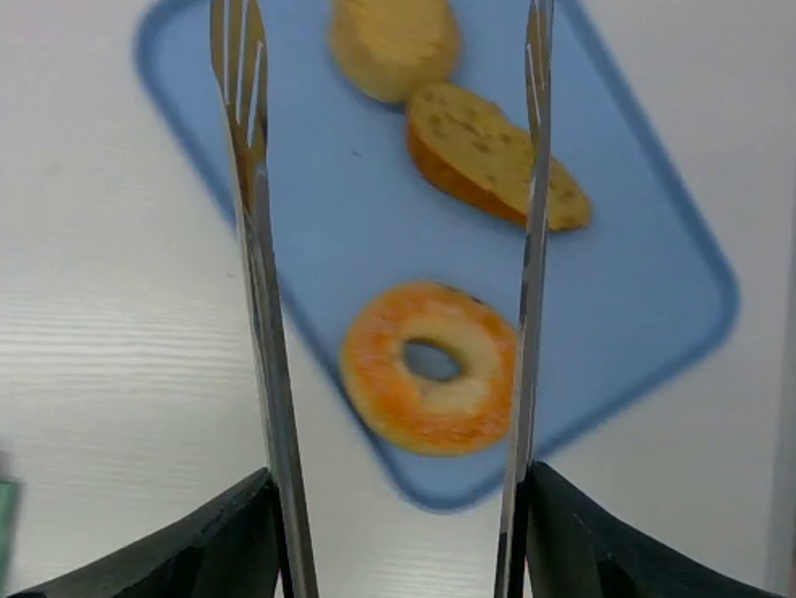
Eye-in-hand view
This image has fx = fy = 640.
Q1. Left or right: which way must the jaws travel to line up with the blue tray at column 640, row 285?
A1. right

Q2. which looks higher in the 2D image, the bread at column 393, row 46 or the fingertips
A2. the bread at column 393, row 46

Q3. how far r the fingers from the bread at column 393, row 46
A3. 0.232 metres

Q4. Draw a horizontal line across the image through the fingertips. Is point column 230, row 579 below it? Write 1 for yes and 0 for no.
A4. 1

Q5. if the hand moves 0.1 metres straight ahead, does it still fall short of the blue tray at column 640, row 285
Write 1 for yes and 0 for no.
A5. 1

